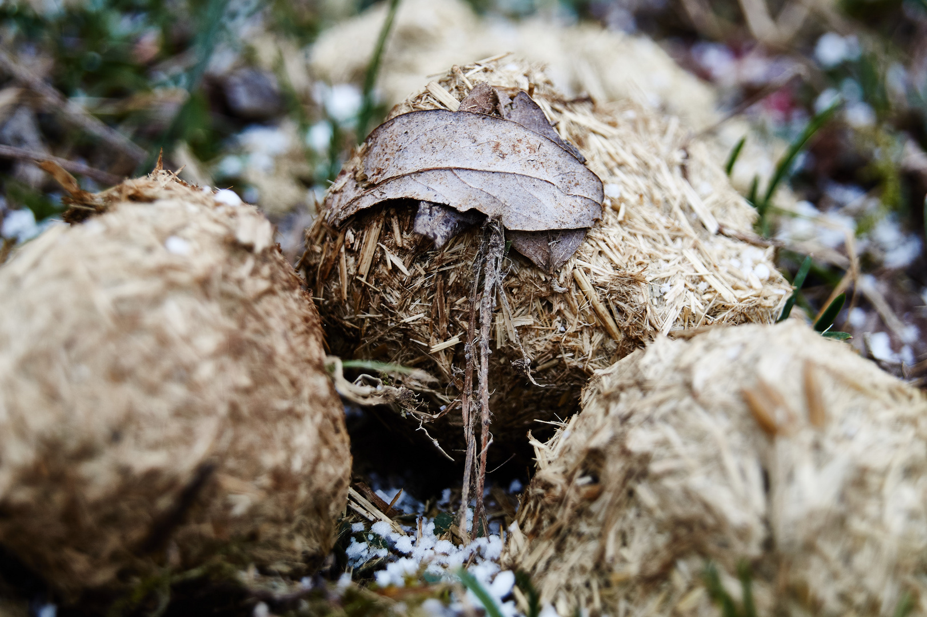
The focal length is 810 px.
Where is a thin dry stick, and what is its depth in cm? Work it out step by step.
Position in the image: (484, 348)
Opposite edges: (484, 535), (495, 220)
Span in pixels = √((495 - 484)² + (535 - 220)²) = 315 px
Real span ≈ 3.8 cm
Distance = focal length × real span / span in pixels = 810 × 3.8 / 315 = 9.8 cm
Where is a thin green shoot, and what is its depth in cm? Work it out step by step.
Position in the image: (789, 161)
Opposite edges: (759, 232), (837, 99)
Span in pixels = √((837 - 759)² + (232 - 99)²) = 154 px
Real span ≈ 2.6 cm
Distance = focal length × real span / span in pixels = 810 × 2.6 / 154 = 13.7 cm
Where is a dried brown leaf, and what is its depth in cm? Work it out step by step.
Position in the image: (471, 172)
Opposite edges: (343, 172), (600, 185)
Span in pixels = √((600 - 343)² + (185 - 172)²) = 257 px
Real span ≈ 3.2 cm
Distance = focal length × real span / span in pixels = 810 × 3.2 / 257 = 10.1 cm
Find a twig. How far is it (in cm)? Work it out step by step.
Position in the image: (469, 399)
Opposite edges: (463, 541), (480, 244)
Span in pixels = √((480 - 463)² + (541 - 244)²) = 297 px
Real span ≈ 3.7 cm
Distance = focal length × real span / span in pixels = 810 × 3.7 / 297 = 10.1 cm
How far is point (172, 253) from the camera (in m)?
0.080
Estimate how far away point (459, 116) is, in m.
0.103
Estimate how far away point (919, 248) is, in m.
0.165
